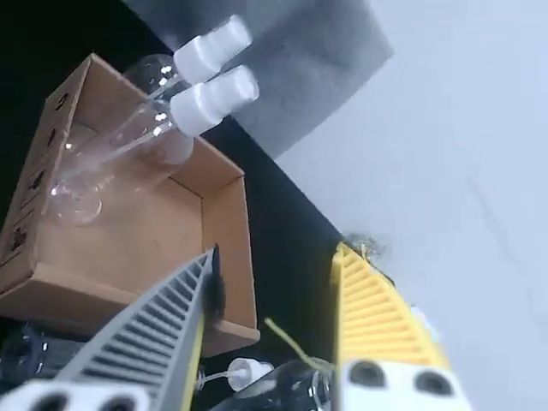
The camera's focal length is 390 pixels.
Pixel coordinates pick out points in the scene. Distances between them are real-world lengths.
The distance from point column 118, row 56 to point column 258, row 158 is 21.8 centimetres.
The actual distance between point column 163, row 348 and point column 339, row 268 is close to 5.3 centimetres.
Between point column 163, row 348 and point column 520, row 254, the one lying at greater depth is point column 520, row 254.
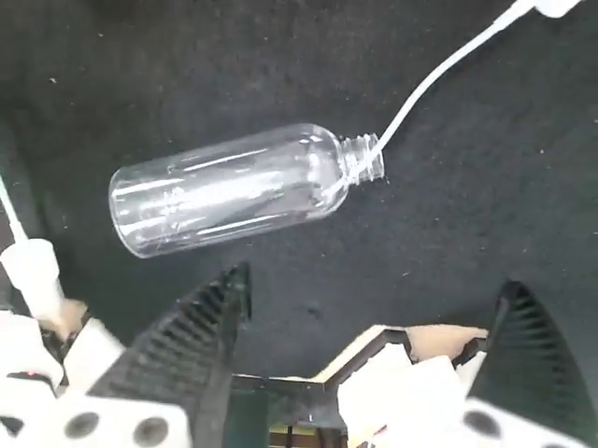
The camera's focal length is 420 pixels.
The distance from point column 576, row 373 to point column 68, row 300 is 24.8 centimetres.
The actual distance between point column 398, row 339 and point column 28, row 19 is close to 24.5 centimetres.
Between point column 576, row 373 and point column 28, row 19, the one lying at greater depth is point column 28, row 19.
